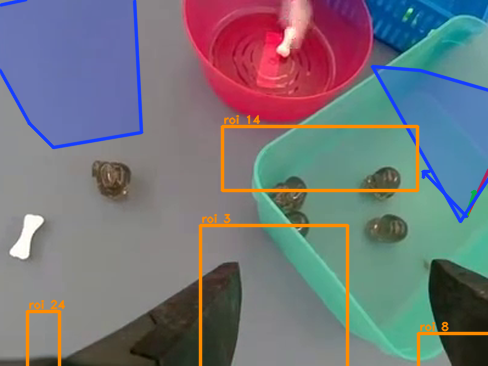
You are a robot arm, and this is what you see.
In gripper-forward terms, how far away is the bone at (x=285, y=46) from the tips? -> 20.9 cm
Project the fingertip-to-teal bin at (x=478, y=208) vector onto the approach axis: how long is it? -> 17.1 cm
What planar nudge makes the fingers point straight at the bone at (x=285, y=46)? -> left: 1.8 cm; up: 7.1 cm
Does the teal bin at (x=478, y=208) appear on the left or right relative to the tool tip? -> right
